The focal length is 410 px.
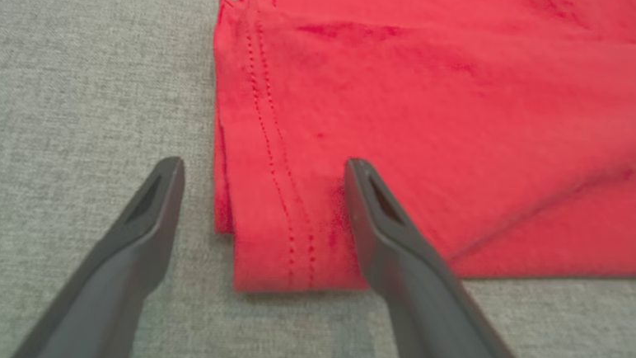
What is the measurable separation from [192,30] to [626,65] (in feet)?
0.549

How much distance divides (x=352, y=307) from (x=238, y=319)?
0.029 m

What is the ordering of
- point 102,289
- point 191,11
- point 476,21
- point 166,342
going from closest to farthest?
point 102,289 < point 166,342 < point 191,11 < point 476,21

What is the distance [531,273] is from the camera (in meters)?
0.124

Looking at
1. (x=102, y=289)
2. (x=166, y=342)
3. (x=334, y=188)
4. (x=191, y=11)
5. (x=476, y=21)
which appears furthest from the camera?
(x=476, y=21)

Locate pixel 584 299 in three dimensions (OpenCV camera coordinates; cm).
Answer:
(7.3, 3.3, 12.5)

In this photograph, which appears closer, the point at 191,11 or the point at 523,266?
the point at 523,266

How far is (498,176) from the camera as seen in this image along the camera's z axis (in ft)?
0.421

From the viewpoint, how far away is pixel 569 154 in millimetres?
137

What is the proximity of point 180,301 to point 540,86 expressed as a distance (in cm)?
13.9

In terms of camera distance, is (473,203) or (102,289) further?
(473,203)

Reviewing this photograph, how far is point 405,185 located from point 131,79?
0.297 ft

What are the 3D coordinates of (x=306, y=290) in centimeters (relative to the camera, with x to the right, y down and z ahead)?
(-0.3, 2.8, 10.5)

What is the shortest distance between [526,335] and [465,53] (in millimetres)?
91

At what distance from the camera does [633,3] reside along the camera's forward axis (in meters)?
0.203

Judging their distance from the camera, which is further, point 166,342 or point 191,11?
point 191,11

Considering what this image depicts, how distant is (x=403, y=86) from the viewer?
0.140 meters

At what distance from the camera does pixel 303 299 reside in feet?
0.340

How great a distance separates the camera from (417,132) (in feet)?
0.435

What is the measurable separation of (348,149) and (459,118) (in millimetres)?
42

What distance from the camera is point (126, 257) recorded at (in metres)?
0.072

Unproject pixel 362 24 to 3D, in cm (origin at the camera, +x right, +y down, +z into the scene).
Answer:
(1.6, -5.6, 14.7)

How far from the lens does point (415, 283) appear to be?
7.9cm
